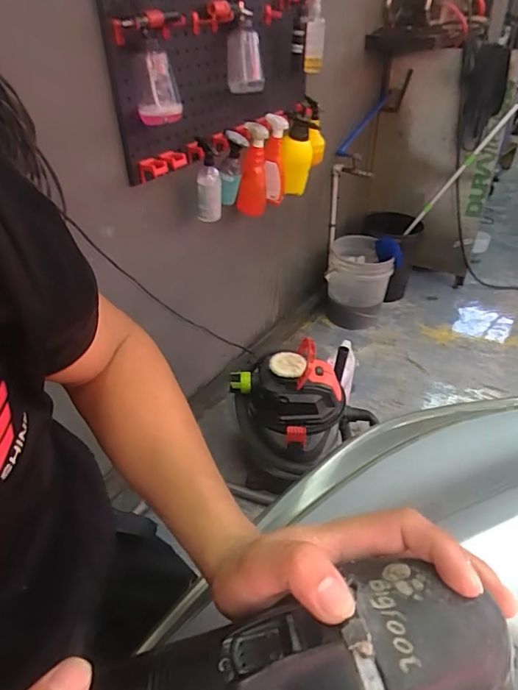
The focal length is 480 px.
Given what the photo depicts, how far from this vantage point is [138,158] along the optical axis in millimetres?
1206

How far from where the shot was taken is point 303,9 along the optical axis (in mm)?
1532

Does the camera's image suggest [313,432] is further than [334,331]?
No

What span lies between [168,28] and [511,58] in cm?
175.1

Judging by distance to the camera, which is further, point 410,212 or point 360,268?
point 410,212

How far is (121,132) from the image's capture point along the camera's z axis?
46.93 inches

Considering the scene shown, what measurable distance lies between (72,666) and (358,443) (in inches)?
15.72

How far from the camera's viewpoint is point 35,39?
42.39 inches

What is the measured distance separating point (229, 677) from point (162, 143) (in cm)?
126.9

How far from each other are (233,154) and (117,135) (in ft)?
1.192

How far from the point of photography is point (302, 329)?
2285mm

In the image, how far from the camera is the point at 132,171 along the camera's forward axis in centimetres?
123.3

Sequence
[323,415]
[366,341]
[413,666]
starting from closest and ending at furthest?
[413,666]
[323,415]
[366,341]

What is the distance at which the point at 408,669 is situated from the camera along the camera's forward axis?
202 millimetres

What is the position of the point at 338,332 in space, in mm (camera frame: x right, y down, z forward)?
(375, -61, 2259)

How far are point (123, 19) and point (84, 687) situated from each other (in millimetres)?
1201

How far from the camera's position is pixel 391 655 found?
20.6cm

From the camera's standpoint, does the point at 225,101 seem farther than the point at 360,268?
No

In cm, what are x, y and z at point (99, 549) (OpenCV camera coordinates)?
(-15.9, 20.5, 47.7)

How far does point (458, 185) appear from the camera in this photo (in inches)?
94.87

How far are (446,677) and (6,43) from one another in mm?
1395

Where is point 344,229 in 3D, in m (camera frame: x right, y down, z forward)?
(0.447, -0.604, 2.485)

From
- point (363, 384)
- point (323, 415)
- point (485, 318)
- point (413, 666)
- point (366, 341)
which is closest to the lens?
point (413, 666)
